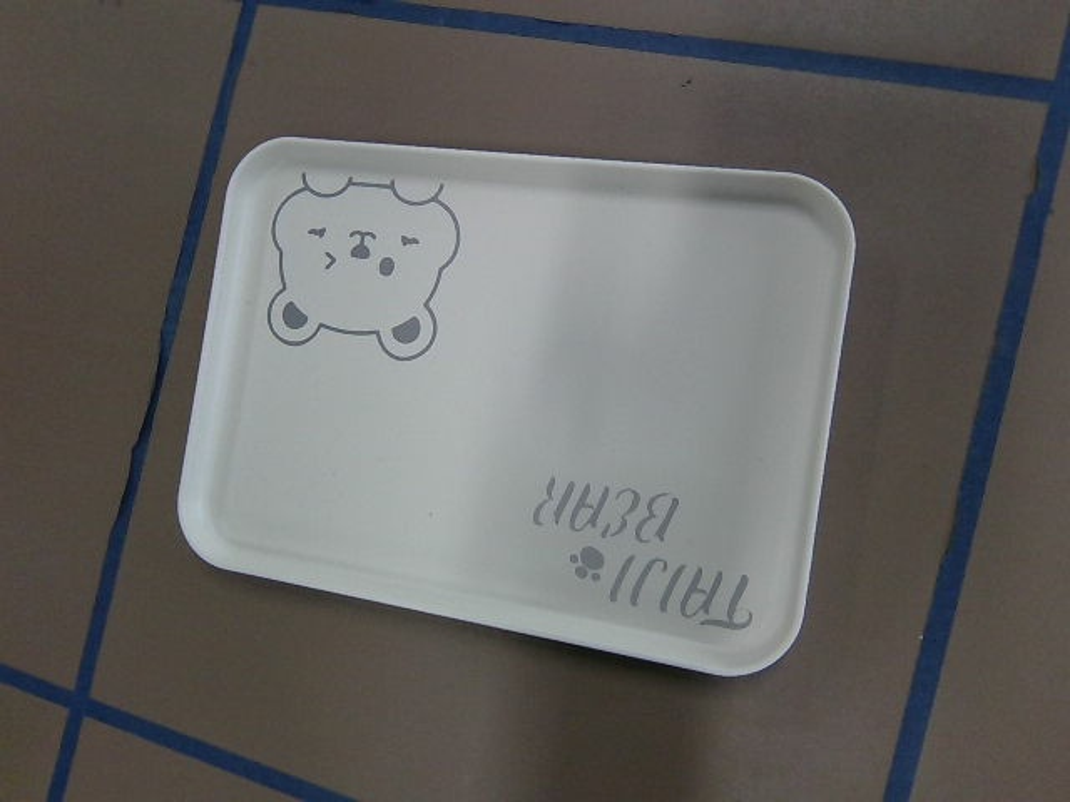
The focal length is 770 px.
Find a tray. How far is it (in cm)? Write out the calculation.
Location: (514, 391)
Opposite edges: (205, 337), (826, 435)
Span in the image = √((826 − 205)² + (435 − 337)²) = 629 px
Actual span ≈ 30.8 cm
Depth = focal length × actual span / span in the image = 770 × 30.8 / 629 = 37.7 cm
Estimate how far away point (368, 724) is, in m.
0.380
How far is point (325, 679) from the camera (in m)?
0.386
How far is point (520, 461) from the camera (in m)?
0.370
